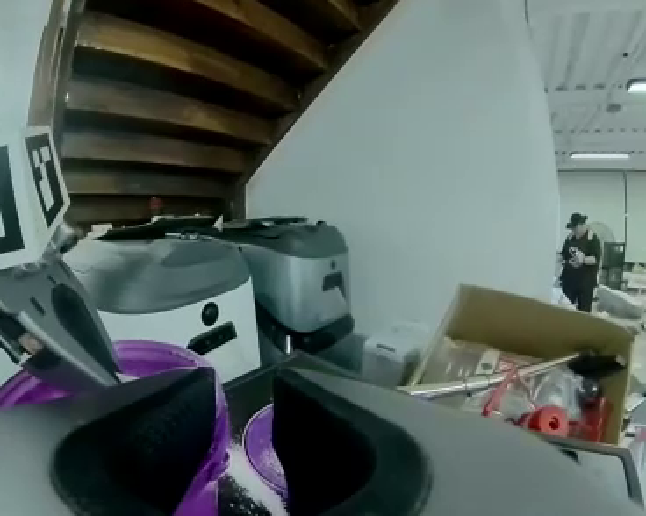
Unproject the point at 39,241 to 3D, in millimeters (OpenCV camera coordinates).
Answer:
(-123, -6, 74)

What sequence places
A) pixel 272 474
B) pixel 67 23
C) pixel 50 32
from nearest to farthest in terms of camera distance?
pixel 272 474 → pixel 67 23 → pixel 50 32

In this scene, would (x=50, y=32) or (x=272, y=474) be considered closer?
(x=272, y=474)

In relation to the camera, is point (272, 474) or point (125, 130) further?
point (125, 130)

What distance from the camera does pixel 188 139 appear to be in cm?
130.2

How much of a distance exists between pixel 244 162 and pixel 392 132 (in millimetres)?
983

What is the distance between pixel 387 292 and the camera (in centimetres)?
140.0

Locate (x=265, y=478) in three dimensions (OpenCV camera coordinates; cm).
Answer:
(-4.8, 25.0, 25.2)

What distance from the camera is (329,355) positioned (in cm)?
117.7

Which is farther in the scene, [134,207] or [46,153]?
[134,207]

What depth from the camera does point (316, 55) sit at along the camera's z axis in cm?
118.1

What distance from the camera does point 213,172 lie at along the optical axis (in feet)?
5.27

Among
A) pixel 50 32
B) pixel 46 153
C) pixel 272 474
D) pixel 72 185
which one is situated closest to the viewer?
pixel 46 153

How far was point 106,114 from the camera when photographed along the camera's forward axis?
2.558 feet

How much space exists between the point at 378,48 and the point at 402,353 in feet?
4.53

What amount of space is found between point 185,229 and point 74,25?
813 mm

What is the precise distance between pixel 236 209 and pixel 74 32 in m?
1.54

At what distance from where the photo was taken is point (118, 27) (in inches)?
22.11

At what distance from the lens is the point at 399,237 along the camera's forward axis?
1324 millimetres

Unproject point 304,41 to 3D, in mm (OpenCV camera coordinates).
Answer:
(-26, -1056, 1089)

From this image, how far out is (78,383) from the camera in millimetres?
113

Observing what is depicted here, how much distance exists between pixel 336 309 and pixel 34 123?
183.6 centimetres

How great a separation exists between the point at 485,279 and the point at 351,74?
3.867 feet
